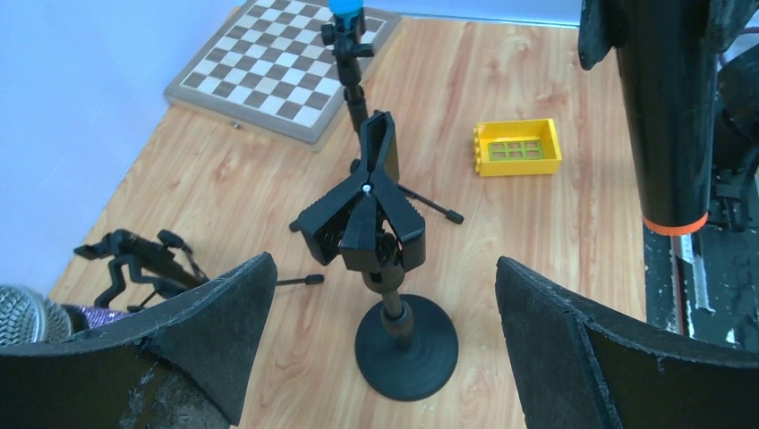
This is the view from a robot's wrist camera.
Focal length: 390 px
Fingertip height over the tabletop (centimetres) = 29.5
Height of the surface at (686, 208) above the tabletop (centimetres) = 23.3
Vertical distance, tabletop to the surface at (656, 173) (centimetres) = 25.3
